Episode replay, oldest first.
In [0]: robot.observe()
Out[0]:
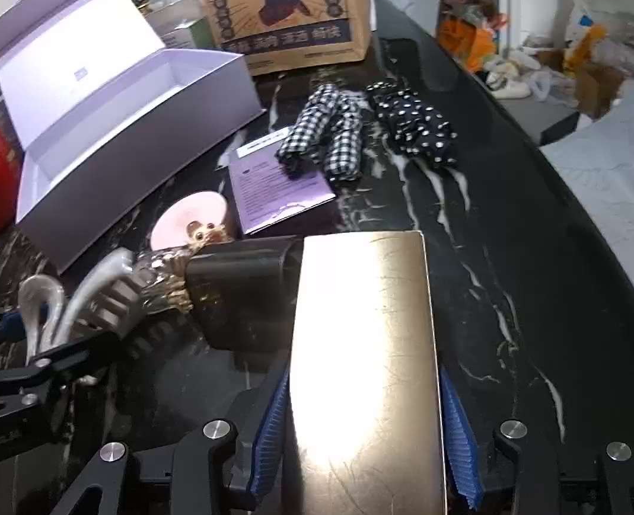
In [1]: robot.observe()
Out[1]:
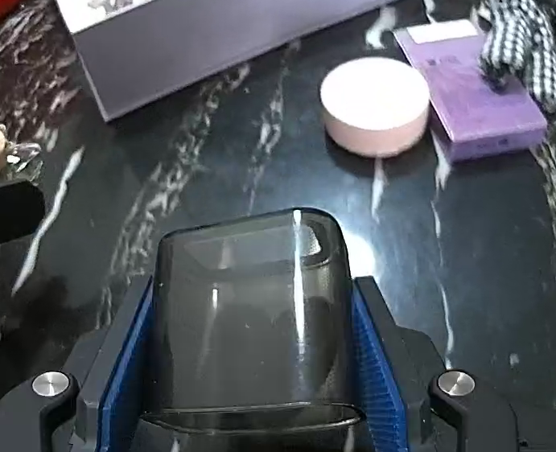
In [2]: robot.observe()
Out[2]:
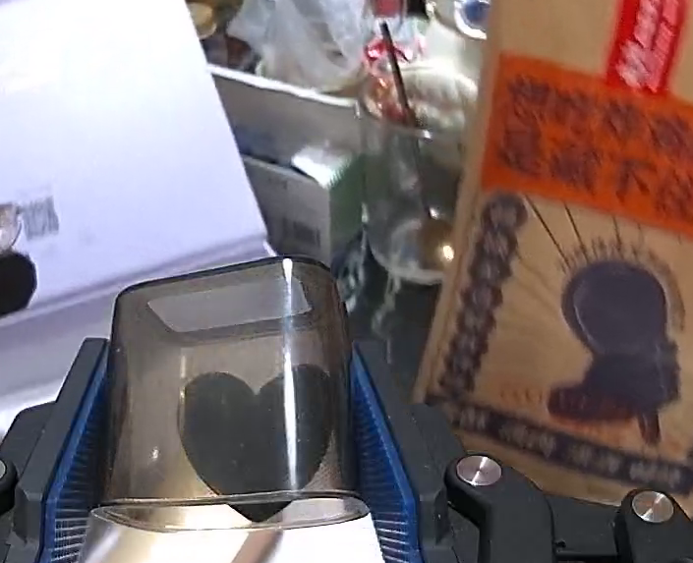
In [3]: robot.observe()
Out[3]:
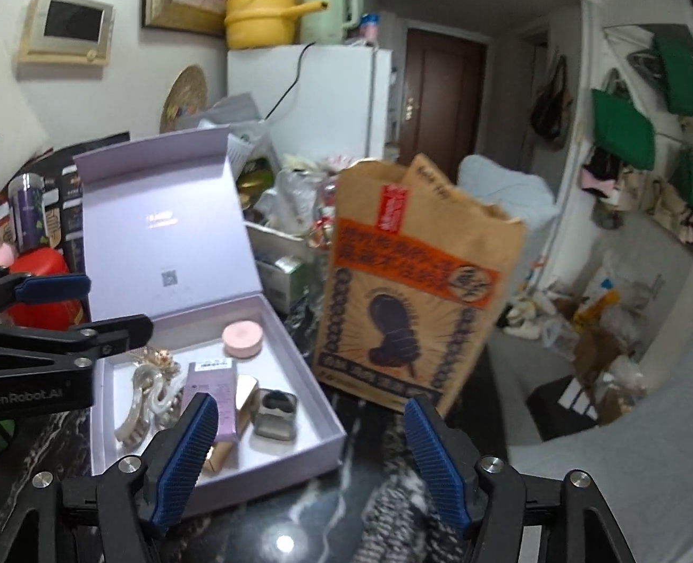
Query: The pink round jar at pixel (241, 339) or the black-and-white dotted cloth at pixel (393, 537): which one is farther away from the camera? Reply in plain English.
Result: My answer is the pink round jar.
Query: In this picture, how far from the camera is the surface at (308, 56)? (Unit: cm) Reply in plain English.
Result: It's 81.0 centimeters away.
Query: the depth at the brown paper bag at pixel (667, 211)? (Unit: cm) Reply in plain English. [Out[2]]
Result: About 16.5 centimeters.
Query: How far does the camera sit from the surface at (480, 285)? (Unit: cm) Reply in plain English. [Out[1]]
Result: The camera is 17.7 centimeters from the surface at (480, 285).
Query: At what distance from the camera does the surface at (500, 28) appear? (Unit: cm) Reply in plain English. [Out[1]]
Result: Around 21.9 centimeters.
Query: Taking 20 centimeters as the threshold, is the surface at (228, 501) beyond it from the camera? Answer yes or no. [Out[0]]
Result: no
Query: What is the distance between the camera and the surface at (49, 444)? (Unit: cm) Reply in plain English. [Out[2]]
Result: Approximately 7.8 centimeters.
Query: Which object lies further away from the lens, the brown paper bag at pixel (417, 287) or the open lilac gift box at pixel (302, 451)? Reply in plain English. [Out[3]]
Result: The brown paper bag lies farther out.
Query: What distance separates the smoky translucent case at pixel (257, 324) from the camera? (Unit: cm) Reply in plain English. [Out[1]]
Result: Close to 9.7 centimeters.
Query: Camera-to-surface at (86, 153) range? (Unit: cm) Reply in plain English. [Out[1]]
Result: I'd say 24.9 centimeters.
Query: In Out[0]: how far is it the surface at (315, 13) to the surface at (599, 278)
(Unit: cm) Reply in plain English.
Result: Close to 32.4 centimeters.
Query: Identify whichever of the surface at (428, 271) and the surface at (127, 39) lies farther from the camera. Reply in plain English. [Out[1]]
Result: That would be the surface at (127, 39).
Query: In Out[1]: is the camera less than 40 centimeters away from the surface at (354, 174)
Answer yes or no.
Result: yes
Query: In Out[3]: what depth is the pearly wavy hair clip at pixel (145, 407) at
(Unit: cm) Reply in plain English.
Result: 26.9 centimeters or so.
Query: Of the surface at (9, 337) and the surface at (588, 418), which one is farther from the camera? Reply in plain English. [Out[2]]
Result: The surface at (9, 337) is more distant.
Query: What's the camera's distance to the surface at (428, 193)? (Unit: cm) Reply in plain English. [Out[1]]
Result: Roughly 20.5 centimeters from the viewpoint.
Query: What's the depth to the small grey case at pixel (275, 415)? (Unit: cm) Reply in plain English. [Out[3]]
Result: Its depth is about 27.7 centimeters.
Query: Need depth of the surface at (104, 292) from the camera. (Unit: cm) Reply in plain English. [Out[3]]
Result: Close to 32.0 centimeters.
